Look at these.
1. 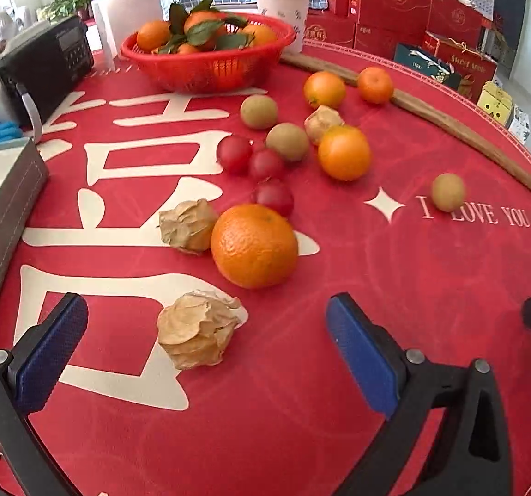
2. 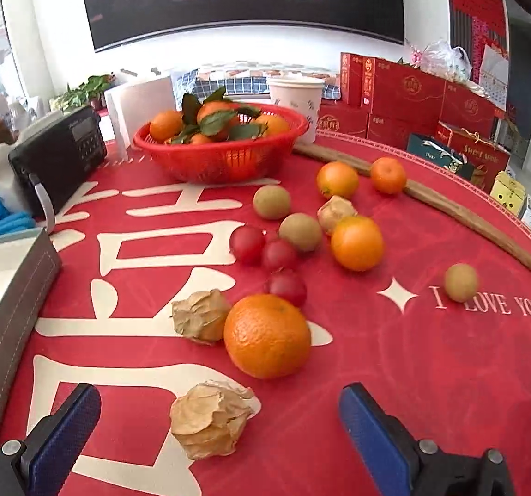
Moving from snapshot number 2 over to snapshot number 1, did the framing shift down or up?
Down
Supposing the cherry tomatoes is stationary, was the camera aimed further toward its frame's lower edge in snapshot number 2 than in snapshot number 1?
No
